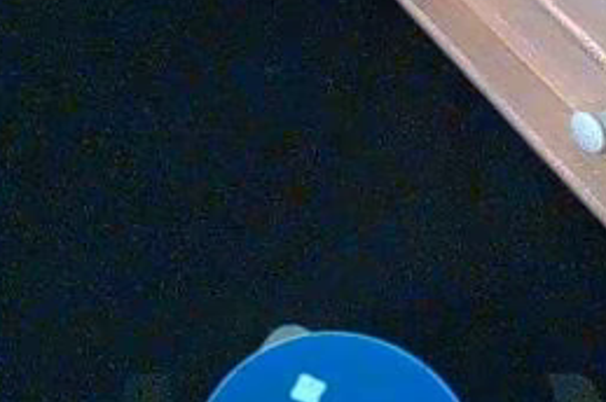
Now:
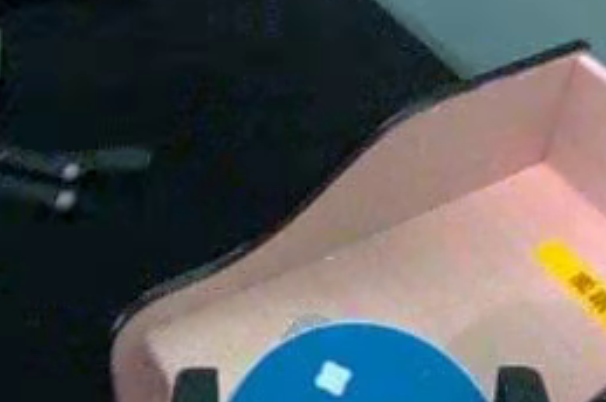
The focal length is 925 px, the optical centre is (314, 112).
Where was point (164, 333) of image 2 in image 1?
out of view
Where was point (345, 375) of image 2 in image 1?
moved
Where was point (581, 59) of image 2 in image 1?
out of view
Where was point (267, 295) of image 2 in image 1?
out of view
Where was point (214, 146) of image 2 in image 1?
out of view
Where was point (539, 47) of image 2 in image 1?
out of view
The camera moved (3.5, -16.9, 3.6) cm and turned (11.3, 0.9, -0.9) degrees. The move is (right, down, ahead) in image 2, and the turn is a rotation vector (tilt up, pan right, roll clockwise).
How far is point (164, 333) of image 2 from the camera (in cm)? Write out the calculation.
In image 1: out of view, so can't triangulate
Depth by eye ≈ 29.5 cm
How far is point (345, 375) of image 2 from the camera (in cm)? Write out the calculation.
In image 1: it moved, so can't triangulate
Depth by eye ≈ 15.6 cm
